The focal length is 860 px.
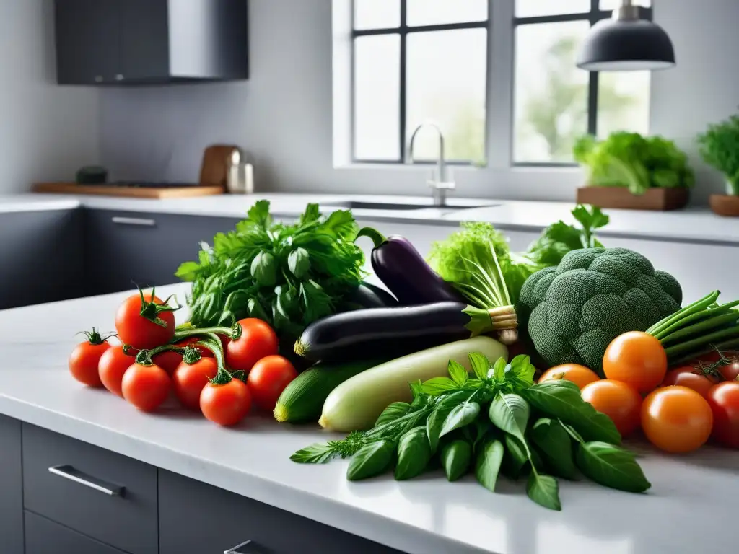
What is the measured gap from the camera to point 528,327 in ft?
3.70

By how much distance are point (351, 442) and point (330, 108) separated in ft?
12.1

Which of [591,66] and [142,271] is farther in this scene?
[142,271]

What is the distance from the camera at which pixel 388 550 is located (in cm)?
78

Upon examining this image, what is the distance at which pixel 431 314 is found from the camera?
111cm

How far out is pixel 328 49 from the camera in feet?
14.4

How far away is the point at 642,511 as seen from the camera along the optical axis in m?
0.75

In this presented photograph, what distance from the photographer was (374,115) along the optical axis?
178 inches

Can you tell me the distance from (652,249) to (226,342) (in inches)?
74.2

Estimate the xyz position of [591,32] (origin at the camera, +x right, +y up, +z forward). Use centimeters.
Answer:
(79, 87, 310)

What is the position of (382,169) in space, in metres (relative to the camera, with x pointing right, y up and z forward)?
(0.07, 0.54, 4.33)

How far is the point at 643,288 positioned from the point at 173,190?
3.41m

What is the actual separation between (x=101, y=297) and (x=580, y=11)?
282 centimetres

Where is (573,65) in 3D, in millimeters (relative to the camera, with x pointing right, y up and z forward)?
(938, 974, 3979)

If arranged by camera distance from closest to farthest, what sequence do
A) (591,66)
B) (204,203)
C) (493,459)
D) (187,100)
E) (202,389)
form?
(493,459) → (202,389) → (591,66) → (204,203) → (187,100)

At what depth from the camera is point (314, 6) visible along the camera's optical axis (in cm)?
439

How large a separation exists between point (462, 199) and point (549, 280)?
9.67ft

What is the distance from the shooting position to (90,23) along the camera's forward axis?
4613 mm

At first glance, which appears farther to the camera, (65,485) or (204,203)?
(204,203)

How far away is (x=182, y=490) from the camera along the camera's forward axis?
0.94m

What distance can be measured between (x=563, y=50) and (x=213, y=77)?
1.76 m

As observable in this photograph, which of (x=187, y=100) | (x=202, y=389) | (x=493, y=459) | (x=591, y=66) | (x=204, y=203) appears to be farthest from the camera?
(x=187, y=100)
